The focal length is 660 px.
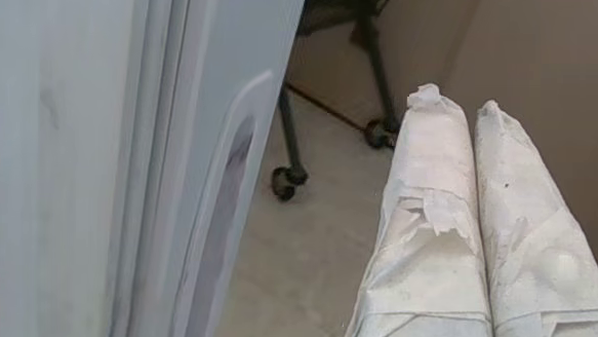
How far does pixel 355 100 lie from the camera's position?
2196 mm

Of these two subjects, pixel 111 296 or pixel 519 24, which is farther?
pixel 519 24

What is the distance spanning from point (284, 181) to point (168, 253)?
176.5 cm

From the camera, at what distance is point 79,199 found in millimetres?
161

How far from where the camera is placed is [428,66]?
1.97m

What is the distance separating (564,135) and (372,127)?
2.125 feet

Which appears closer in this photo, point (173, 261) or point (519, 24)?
point (173, 261)

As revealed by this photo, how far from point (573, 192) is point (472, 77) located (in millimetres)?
449

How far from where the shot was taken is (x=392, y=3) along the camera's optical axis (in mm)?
1946

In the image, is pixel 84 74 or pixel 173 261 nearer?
pixel 84 74

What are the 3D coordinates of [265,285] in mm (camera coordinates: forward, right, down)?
(1736, -77, 297)

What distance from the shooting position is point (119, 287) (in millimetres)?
178

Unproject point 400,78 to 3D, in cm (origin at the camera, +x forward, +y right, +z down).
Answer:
(204.1, 32.1, -27.9)

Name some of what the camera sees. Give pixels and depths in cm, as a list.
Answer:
- swung-out door [90,110]: 14.6 cm

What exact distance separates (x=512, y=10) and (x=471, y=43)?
16.1cm

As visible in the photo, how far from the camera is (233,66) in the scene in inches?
5.98

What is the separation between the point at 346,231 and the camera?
1948 millimetres

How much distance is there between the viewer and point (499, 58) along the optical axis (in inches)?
71.24
